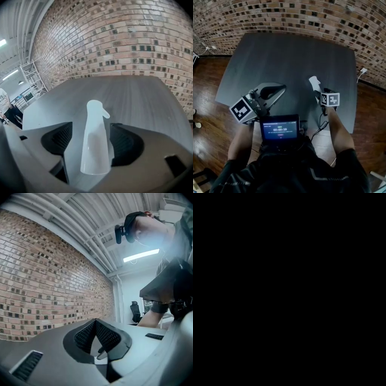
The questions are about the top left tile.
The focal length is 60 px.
Input: what depth is the spot at [130, 83] at
Report lengths in cm.
Output: 36.1 cm.
Input: I want to know how far the spot at [43, 80] is from the camera. Report lengths in cm.
Output: 177.5 cm.
Input: Compute the depth of the spot at [44, 79] in camera coordinates. Report lengths in cm.
Output: 168.4 cm.
Input: Is the spot at [53, 61] more than 40 cm from where the picture was taken? Write 1 for yes and 0 for no.
Output: 1
Input: Please report the distance between the lens and the spot at [126, 98]. Report lengths in cm.
Output: 25.5 cm.
